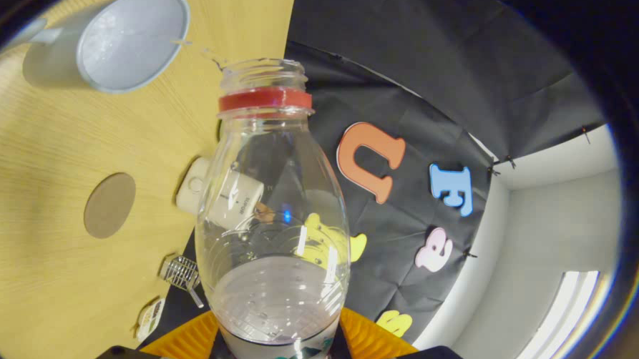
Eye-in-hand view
### distance from the surface at x=164, y=231 to the surface at x=432, y=71 in cm?
128.3 cm

### In terms of depth, which comes first from the camera: the surface at x=235, y=52 or the surface at x=159, y=155?
the surface at x=159, y=155

### Between the surface at x=235, y=52 and the surface at x=159, y=155, how far is it in cm?
30.7 cm

### Measure the surface at x=320, y=285 to the surface at x=375, y=298, straight line. (Unit: cm)
105.8 cm

